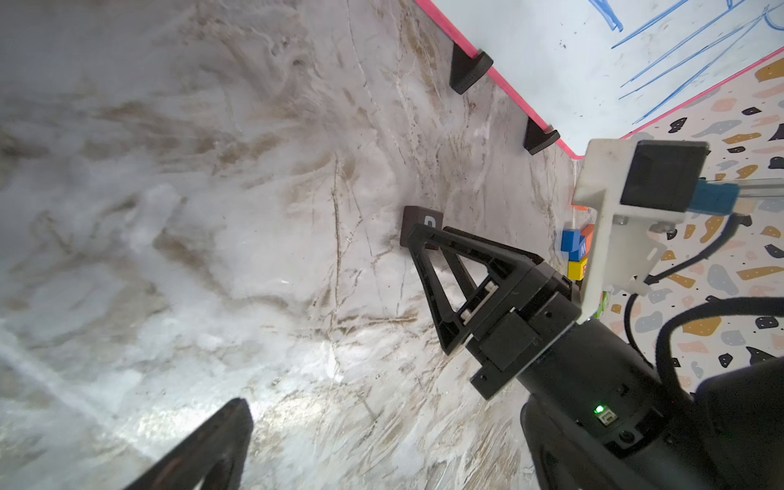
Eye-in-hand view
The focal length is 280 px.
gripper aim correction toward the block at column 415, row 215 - right: 2.0cm, up: 2.1cm
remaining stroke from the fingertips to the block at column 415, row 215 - 13.1cm
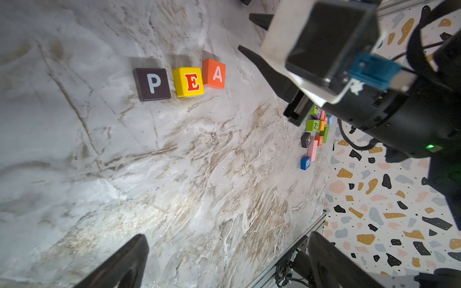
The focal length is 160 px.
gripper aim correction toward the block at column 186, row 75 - left: 4.7cm, up: 7.5cm
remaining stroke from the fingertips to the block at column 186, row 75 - 13.8cm
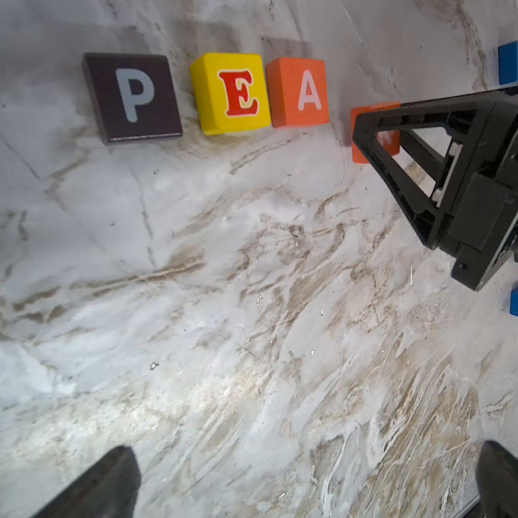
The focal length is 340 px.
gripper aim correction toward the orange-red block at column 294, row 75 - left: 0.7cm, up: 9.1cm
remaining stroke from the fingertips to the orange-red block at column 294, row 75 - 13.0cm
